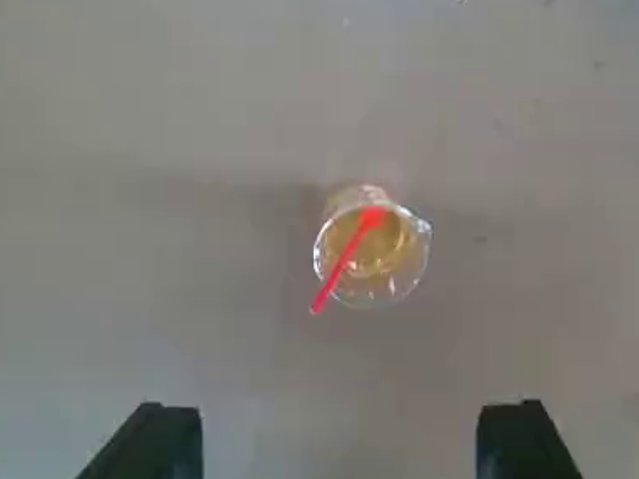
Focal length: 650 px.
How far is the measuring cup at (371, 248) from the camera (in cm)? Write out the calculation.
True size ≈ 8.9 cm
Edge pixels: (355, 306), (387, 193)
Size in the image = √((387 - 355)² + (306 - 193)²) = 117 px
Depth = focal length × true size / size in the image = 650 × 8.9 / 117 = 49.4 cm
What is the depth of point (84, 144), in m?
0.50
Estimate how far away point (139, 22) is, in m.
0.49
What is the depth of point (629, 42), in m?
0.52
